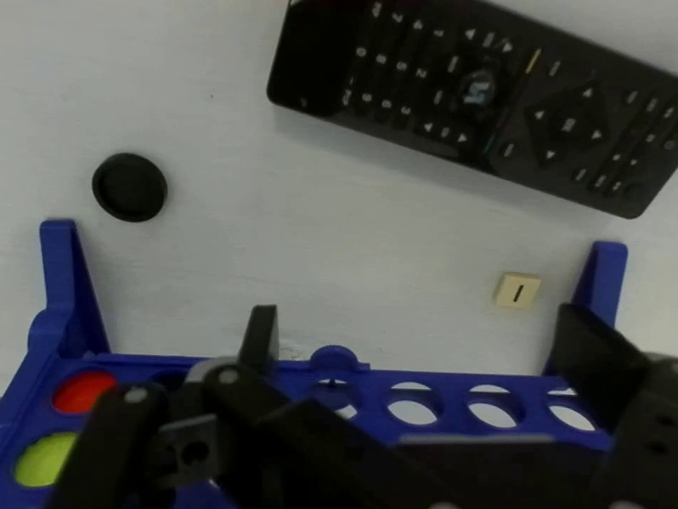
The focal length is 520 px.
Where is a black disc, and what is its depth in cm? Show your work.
Location: (130, 188)
Edge pixels: (103, 161), (157, 214)
Apparent size = √((157 - 103)² + (214 - 161)²) = 76 px
Physical size ≈ 3.2 cm
Distance = focal length · physical size / apparent size = 520 · 3.2 / 76 = 21.9 cm
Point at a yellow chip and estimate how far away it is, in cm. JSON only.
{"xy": [44, 459], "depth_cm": 19.2}
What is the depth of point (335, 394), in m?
0.225
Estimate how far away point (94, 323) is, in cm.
27.6
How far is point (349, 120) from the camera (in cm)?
19.6
